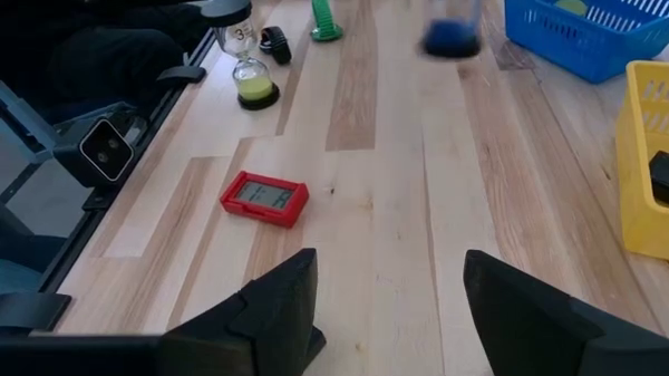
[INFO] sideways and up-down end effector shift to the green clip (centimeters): 4.8 to the left / 9.8 up
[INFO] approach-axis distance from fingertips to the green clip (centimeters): 41.8
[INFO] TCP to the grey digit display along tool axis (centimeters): 17.8
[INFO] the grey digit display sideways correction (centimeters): 8.4 to the left
